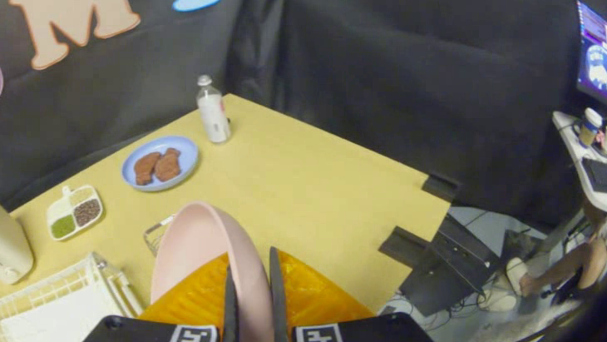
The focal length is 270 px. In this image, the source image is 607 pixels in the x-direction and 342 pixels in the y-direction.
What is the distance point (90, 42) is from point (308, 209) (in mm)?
814

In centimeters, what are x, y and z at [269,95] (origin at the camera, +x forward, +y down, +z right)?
(115.2, -38.3, -14.3)

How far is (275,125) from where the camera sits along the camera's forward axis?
2.504 feet

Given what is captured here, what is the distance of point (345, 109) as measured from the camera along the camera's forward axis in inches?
45.26

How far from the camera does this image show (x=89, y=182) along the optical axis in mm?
574

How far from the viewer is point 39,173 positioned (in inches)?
23.58

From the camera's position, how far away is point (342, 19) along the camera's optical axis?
0.881m

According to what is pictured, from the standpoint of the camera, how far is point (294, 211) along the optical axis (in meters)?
0.518

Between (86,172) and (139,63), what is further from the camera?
(139,63)

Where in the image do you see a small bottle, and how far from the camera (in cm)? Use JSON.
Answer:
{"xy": [213, 110], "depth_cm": 63.7}

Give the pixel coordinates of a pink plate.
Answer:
(207, 255)

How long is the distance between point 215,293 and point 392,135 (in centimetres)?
113.2

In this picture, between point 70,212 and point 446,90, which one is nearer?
point 70,212

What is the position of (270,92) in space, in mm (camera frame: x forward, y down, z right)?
(1151, -396, -139)

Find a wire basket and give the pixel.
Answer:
(157,231)

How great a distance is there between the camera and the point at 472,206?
1.145 meters

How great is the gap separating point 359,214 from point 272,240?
17.2 centimetres

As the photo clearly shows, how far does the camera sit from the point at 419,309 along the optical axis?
843 mm

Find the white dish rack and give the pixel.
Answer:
(53, 313)

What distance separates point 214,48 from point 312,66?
423mm

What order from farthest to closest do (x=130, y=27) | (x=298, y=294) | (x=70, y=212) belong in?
(x=130, y=27) → (x=70, y=212) → (x=298, y=294)

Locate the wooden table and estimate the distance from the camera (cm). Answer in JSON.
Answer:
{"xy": [303, 188], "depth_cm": 56.9}
